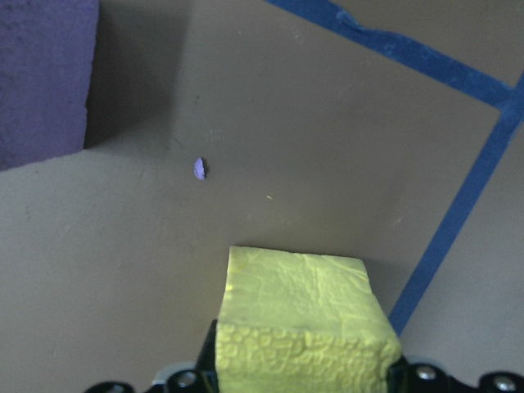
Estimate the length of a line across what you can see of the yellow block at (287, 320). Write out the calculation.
Physical span ≈ 5.7 cm
Endpoints: (219, 320), (386, 320)
Apparent span = 386 - 219 = 167 px
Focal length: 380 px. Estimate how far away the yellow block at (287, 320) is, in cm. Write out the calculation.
Depth = focal length × physical span / apparent span = 380 × 5.7 / 167 = 13.0 cm
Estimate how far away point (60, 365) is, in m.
0.184
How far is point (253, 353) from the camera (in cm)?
11.8
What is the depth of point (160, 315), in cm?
17.9
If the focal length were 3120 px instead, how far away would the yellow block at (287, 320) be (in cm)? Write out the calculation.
Depth = focal length × physical span / apparent span = 3120 × 5.7 / 167 = 106.5 cm
